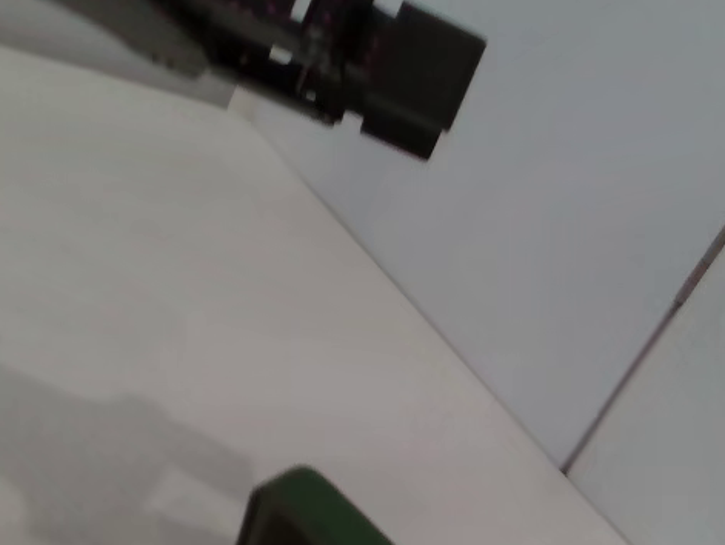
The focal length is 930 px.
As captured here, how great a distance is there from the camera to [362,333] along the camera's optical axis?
0.492 m

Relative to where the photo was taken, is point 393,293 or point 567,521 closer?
point 567,521

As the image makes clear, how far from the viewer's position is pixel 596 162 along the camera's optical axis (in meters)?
0.466

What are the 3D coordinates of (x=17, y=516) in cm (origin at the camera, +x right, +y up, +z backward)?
(-10.3, -7.3, -28.6)

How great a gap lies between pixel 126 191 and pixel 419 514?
24.0 centimetres

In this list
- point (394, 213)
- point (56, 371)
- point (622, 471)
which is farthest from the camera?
point (394, 213)

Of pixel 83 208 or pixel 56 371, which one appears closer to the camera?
pixel 56 371

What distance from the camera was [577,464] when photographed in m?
0.462

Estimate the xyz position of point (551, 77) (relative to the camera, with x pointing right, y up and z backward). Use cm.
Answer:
(9.9, 10.2, -48.9)

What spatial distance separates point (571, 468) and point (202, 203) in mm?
250

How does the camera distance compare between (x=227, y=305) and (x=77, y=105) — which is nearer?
(x=227, y=305)

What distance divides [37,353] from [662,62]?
0.307 metres

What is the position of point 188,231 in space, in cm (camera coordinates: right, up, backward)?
(-9.1, 2.1, -49.7)

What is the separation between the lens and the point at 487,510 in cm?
40.5

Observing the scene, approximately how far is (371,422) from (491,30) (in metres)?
0.236

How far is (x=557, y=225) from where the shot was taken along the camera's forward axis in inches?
18.96

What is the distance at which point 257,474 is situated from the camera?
1.154ft

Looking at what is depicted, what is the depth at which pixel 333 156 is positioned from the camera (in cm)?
60.8

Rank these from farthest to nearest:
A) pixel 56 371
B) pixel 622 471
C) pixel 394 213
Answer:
1. pixel 394 213
2. pixel 622 471
3. pixel 56 371

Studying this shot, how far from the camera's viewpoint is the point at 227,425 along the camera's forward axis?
1.211 ft

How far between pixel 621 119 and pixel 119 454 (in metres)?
0.285

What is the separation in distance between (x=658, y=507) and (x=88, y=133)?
0.369 meters

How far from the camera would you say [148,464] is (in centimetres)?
33.0
